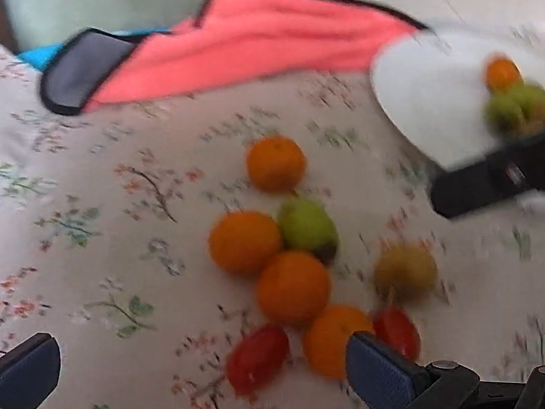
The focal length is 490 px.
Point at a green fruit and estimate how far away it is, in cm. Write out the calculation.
Pixel: (306, 227)
Endpoints: (277, 215), (338, 239)
Span in the image = √((338 − 277)² + (239 − 215)²) = 66 px
Physical span ≈ 3.1 cm
Depth = focal length × physical span ÷ span in the image = 490 × 3.1 ÷ 66 = 23.0 cm
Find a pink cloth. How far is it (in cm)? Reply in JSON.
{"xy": [255, 30], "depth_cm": 34.3}
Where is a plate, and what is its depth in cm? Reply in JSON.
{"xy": [429, 81], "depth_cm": 32.3}
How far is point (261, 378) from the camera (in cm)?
18.7
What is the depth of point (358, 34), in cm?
35.9
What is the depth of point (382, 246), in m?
0.24
